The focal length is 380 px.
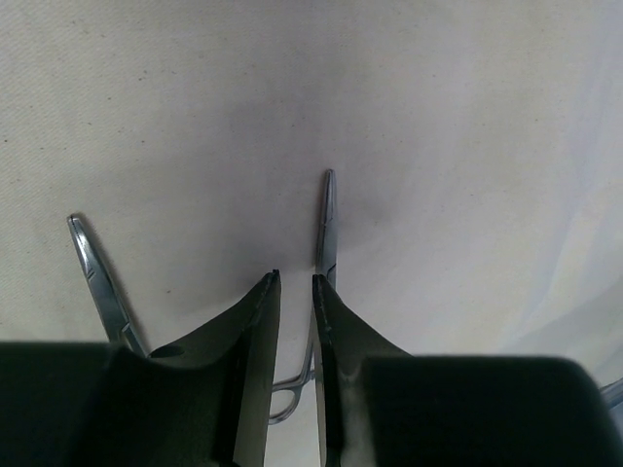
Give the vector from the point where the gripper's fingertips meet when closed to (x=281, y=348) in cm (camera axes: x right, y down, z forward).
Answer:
(-0.7, 3.4, 2.5)

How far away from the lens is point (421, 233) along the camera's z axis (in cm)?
17.4

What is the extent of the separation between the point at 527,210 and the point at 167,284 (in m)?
0.180

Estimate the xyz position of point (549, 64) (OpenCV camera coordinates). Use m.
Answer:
(0.098, -0.070, 0.154)

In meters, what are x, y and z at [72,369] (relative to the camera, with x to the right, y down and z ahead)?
(-0.021, 0.012, 0.033)

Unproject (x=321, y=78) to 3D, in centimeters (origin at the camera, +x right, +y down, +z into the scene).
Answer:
(0.4, -4.9, 11.8)

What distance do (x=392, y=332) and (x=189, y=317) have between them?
111 mm

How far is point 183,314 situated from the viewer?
5.59 inches

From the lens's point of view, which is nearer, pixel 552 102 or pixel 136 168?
pixel 136 168

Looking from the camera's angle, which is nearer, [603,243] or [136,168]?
[136,168]

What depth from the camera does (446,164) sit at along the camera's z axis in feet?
0.522

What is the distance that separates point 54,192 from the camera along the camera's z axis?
103 mm

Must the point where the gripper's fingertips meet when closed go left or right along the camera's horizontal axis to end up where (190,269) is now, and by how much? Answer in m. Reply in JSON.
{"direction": "left", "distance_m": 0.036}

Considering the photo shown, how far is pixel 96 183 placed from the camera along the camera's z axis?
107 mm

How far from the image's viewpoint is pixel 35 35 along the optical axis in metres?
0.085

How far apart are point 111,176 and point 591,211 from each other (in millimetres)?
256

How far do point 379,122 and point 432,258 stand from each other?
0.081 metres

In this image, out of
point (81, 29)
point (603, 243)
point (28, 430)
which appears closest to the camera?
point (28, 430)

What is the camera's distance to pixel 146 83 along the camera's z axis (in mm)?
99

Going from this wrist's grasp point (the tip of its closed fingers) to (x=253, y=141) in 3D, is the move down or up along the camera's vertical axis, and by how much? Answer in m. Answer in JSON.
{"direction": "up", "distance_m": 0.047}

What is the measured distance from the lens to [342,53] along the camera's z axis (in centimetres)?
11.7

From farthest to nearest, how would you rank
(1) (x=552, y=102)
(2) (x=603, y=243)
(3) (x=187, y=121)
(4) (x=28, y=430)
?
1. (2) (x=603, y=243)
2. (1) (x=552, y=102)
3. (3) (x=187, y=121)
4. (4) (x=28, y=430)

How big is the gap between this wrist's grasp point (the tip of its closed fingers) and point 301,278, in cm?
0.9

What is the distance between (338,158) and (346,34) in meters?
0.039

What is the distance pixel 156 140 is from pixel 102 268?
1.75 inches

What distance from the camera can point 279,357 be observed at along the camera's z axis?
0.177 m

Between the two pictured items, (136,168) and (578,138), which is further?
(578,138)
